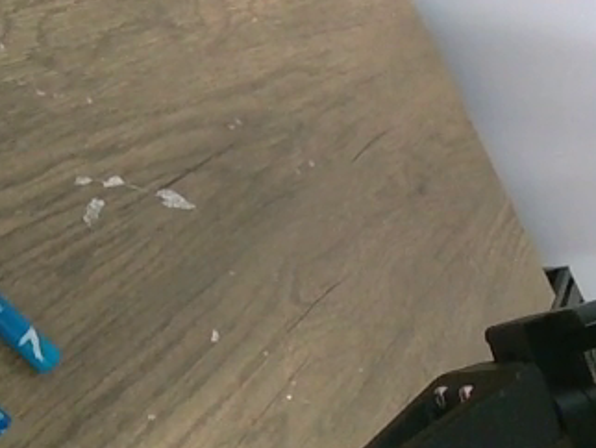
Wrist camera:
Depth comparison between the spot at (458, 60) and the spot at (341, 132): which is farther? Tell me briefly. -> Looks like the spot at (458, 60).
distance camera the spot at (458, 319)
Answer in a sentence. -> That's 0.563 meters.
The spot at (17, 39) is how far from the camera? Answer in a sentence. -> It's roughly 0.338 meters from the lens.
